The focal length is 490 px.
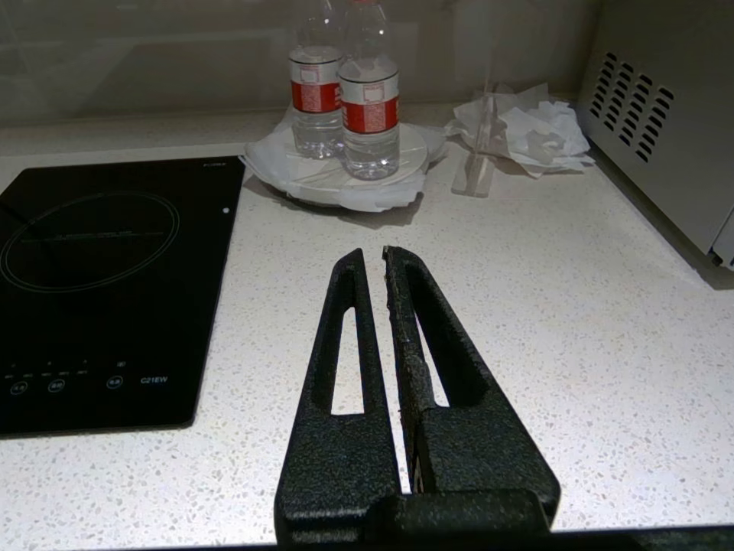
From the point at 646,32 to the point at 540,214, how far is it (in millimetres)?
227

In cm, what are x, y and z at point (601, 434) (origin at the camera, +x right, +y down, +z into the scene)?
(17.0, 11.6, 36.6)

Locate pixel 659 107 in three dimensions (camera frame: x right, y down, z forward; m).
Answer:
(0.315, -0.181, 0.545)

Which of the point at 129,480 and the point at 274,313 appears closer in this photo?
the point at 129,480

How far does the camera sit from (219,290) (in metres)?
0.48

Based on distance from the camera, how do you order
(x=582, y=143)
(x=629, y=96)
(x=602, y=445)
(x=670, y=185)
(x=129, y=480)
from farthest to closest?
(x=582, y=143) → (x=629, y=96) → (x=670, y=185) → (x=602, y=445) → (x=129, y=480)

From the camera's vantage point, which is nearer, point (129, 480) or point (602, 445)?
point (129, 480)

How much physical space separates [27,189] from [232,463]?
1.688ft

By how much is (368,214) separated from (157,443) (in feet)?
1.11

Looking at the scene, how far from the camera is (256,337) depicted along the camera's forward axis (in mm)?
437

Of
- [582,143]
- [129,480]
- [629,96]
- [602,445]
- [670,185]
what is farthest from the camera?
[582,143]

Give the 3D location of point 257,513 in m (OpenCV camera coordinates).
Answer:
(-0.073, 0.156, 0.317)

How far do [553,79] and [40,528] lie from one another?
2.619ft

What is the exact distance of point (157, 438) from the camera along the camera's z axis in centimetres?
35.7

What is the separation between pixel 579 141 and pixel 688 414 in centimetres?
40.9

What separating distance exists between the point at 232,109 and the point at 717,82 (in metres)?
0.59

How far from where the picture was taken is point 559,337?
17.28 inches

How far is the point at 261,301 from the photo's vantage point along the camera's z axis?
470 millimetres

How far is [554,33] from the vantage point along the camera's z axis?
698 mm

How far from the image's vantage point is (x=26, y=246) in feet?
1.74

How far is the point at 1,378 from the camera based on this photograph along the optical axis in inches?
15.40

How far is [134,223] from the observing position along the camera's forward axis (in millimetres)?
565

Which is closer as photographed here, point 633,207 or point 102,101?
point 633,207
